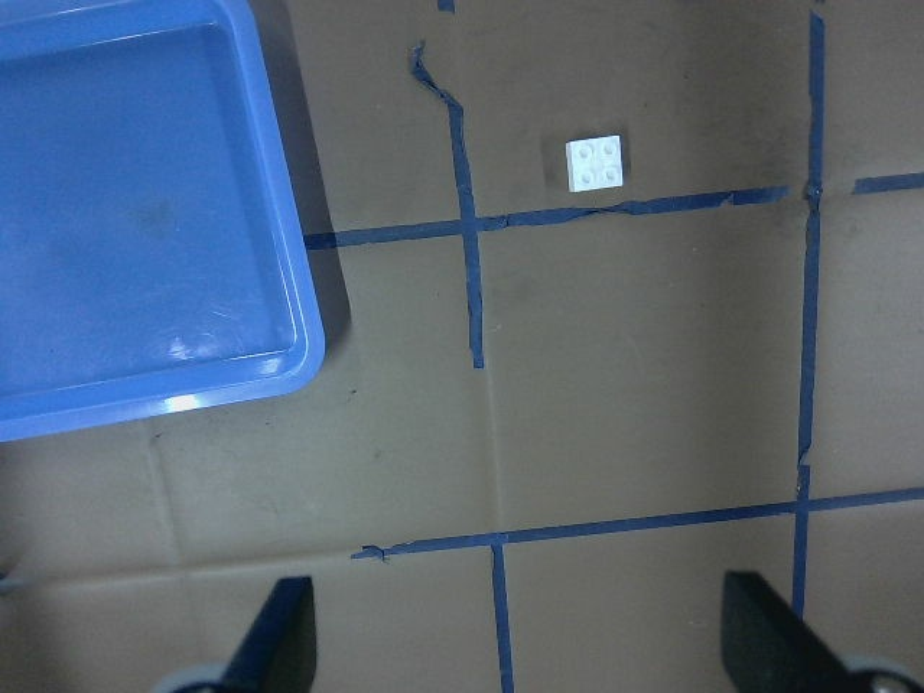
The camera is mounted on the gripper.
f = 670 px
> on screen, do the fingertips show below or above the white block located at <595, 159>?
below
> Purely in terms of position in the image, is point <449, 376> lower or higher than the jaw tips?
higher
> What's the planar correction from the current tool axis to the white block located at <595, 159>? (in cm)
right by 7.1 cm, up by 14.7 cm
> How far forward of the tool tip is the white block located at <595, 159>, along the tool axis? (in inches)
11.4 in
